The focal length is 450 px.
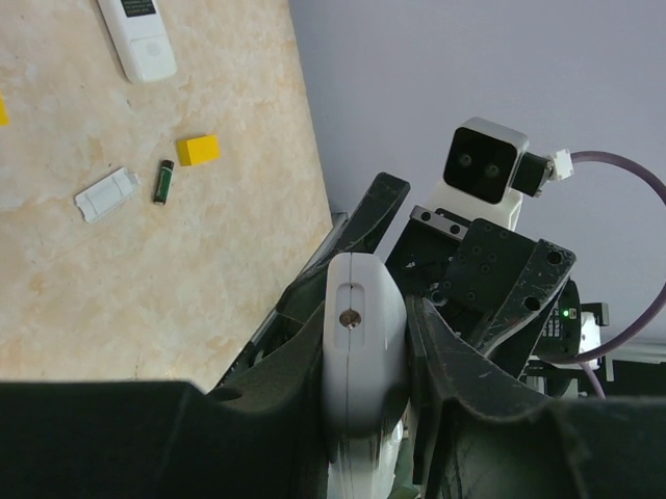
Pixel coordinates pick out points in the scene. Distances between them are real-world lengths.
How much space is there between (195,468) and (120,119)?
42.1 centimetres

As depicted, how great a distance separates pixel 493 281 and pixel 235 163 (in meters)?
0.391

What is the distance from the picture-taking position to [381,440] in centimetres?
10.2

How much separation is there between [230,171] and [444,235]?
1.124 feet

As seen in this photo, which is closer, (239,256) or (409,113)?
(239,256)

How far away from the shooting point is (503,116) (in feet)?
2.315

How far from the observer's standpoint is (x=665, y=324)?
78.1 cm

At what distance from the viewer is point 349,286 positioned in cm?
11.2

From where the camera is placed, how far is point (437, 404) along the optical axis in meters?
0.084

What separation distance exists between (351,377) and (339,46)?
736 mm

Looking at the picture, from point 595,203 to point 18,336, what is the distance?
30.77 inches

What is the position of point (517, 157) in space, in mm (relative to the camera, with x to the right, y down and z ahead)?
(107, -53, 251)

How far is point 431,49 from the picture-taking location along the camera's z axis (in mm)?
695

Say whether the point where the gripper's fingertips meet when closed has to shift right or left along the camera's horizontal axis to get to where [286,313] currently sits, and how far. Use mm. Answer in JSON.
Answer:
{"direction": "left", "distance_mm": 34}

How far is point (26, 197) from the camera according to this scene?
1.062ft

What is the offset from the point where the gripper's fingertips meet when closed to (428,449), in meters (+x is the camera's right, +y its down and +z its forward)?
(0.006, 0.023, -0.055)

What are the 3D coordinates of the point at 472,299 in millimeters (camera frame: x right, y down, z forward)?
(78, 28, 243)

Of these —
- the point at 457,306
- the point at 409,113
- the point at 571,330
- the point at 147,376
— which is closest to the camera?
the point at 457,306

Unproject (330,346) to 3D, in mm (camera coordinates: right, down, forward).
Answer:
(0, 22, 102)

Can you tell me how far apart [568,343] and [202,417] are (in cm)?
31.2

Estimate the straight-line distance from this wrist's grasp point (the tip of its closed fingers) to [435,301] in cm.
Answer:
11.2

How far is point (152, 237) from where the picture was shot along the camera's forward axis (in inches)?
16.91

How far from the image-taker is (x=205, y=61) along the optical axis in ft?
1.641

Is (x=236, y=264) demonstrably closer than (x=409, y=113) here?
Yes

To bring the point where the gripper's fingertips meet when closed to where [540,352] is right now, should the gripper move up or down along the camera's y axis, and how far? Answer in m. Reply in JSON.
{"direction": "down", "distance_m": 0.053}

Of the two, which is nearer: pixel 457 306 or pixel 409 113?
pixel 457 306

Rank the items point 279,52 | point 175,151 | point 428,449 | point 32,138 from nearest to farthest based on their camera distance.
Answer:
1. point 428,449
2. point 32,138
3. point 175,151
4. point 279,52
